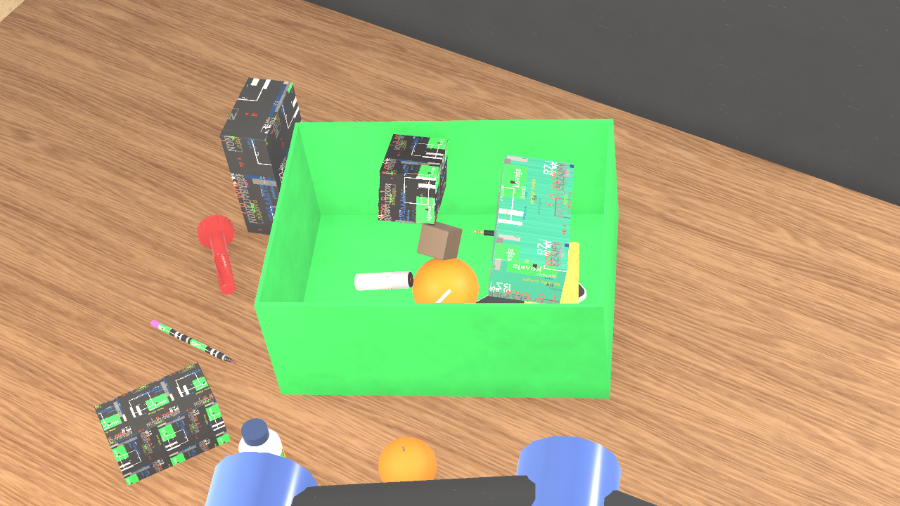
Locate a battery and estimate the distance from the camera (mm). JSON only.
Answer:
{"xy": [384, 280], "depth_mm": 2094}

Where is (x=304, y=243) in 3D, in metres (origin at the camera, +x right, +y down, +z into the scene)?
(-0.186, -0.012, 2.187)

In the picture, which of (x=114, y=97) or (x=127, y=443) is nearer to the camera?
(x=127, y=443)

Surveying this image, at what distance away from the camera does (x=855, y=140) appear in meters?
2.147

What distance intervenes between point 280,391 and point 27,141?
0.625m

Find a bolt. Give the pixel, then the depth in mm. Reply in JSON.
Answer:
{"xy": [218, 240], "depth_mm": 2230}

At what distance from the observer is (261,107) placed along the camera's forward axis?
2170 mm

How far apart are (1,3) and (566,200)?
1441 mm

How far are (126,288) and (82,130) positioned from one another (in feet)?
1.066

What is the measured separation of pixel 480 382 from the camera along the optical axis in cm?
203.4

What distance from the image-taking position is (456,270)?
6.818 ft

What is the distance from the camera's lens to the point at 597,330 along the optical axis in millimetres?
1939

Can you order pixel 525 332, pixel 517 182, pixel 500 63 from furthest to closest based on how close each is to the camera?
1. pixel 500 63
2. pixel 517 182
3. pixel 525 332

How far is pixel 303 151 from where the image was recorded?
7.165 ft

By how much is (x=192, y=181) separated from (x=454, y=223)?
38.2 cm

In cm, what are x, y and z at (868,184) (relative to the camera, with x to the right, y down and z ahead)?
(53.4, -8.8, 219.0)

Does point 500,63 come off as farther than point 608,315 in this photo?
Yes

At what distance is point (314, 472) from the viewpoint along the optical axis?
201.0cm

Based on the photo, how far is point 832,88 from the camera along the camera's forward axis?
2.107 meters
